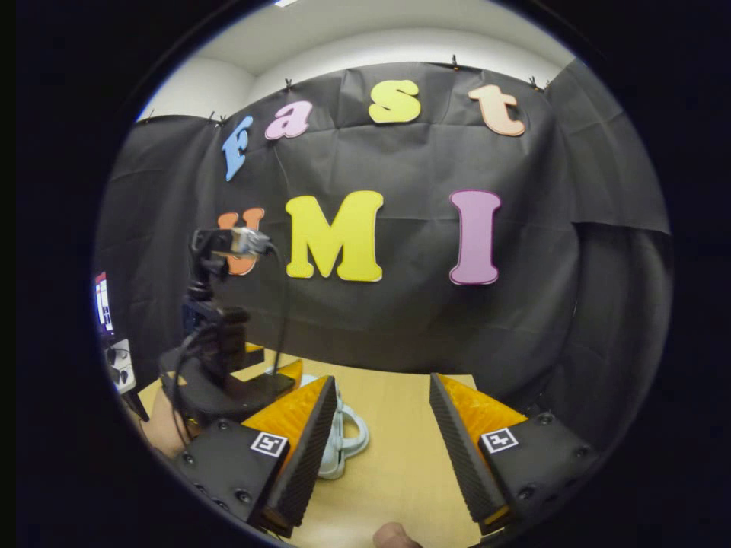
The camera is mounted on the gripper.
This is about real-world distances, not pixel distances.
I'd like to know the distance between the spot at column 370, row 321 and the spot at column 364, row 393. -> 26.7 cm
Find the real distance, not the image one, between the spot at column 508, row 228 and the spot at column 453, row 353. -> 47.7 cm
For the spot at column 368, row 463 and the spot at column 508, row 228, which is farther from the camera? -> the spot at column 508, row 228
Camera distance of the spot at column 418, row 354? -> 76.8 cm
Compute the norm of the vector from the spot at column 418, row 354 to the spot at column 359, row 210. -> 55.6 cm
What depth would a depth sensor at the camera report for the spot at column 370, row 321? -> 79.1 cm
